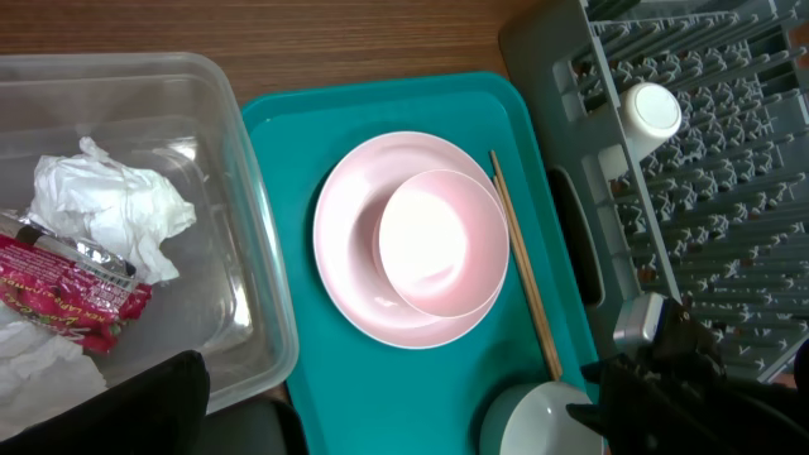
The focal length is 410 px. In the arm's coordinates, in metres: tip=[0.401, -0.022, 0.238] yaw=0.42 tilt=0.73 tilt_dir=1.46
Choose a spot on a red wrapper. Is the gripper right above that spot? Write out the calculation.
Red wrapper: pixel (73, 297)
Spot straight below the gripper: (293, 326)
Gap right in the picture: about -0.114 m
Gap up in the picture: about 0.015 m
Picture right, in the arm's axes = (cos(yaw), sin(yaw)) = (cos(0.42), sin(0.42)) = (0.913, 0.408)
Picture up, in the arm's axes = (-sin(yaw), cos(yaw)) = (-0.408, 0.913)
Move = gap right * picture right + gap up * picture up = -0.114 * (0.913, 0.408) + 0.015 * (-0.408, 0.913) = (-0.110, -0.033) m
Target = tip + move = (0.401, -0.022) + (-0.110, -0.033) = (0.291, -0.055) m
Length of the move = sqrt((-0.110)^2 + (-0.033)^2) = 0.115 m
Lined up (within 0.02 m)? 0.115 >= 0.02, so no
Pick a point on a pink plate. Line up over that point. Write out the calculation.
Pink plate: pixel (406, 153)
Spot straight below the gripper: (293, 326)
Gap right in the picture: about 0.104 m
Gap up in the picture: about 0.143 m
Picture right, in the arm's axes = (cos(yaw), sin(yaw)) = (cos(0.42), sin(0.42)) = (0.913, 0.408)
Picture up, in the arm's axes = (-sin(yaw), cos(yaw)) = (-0.408, 0.913)
Move = gap right * picture right + gap up * picture up = 0.104 * (0.913, 0.408) + 0.143 * (-0.408, 0.913) = (0.037, 0.173) m
Target = tip + move = (0.401, -0.022) + (0.037, 0.173) = (0.438, 0.151) m
Length of the move = sqrt(0.037^2 + 0.173^2) = 0.177 m
Already lined up (within 0.02 m)? 0.177 >= 0.02, so no
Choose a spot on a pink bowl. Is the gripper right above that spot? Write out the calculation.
Pink bowl: pixel (443, 225)
Spot straight below the gripper: (293, 326)
Gap right in the picture: about 0.145 m
Gap up in the picture: about 0.082 m
Picture right, in the arm's axes = (cos(yaw), sin(yaw)) = (cos(0.42), sin(0.42)) = (0.913, 0.408)
Picture up, in the arm's axes = (-sin(yaw), cos(yaw)) = (-0.408, 0.913)
Move = gap right * picture right + gap up * picture up = 0.145 * (0.913, 0.408) + 0.082 * (-0.408, 0.913) = (0.099, 0.134) m
Target = tip + move = (0.401, -0.022) + (0.099, 0.134) = (0.500, 0.112) m
Length of the move = sqrt(0.099^2 + 0.134^2) = 0.167 m
Lined up (within 0.02 m)? 0.167 >= 0.02, so no
